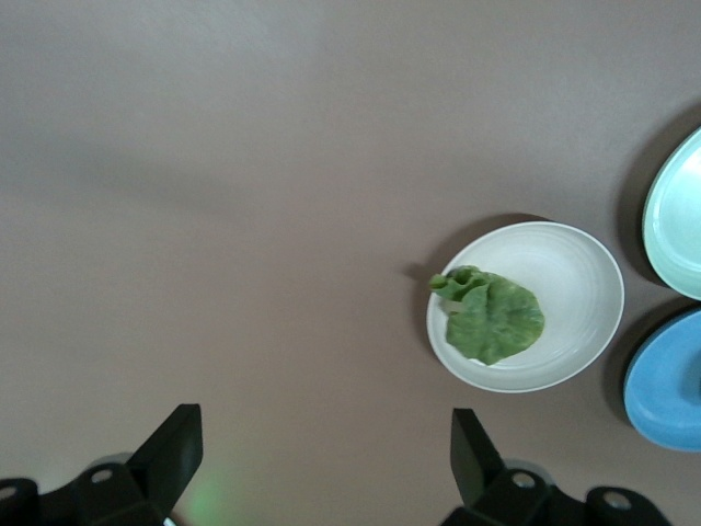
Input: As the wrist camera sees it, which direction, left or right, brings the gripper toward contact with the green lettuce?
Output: Right
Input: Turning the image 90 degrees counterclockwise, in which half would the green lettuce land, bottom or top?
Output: Top
